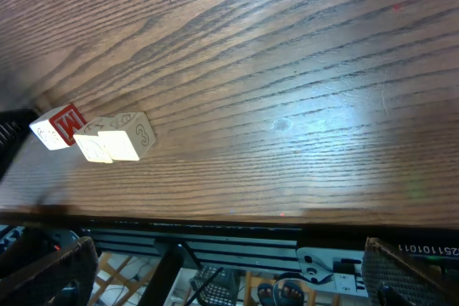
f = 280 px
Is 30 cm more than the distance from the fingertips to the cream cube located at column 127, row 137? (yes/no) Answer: yes
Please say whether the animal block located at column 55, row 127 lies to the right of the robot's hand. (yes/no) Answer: no
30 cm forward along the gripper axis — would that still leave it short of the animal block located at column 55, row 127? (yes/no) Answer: no
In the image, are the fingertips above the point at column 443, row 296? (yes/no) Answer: yes
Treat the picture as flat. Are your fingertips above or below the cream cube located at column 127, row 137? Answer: below
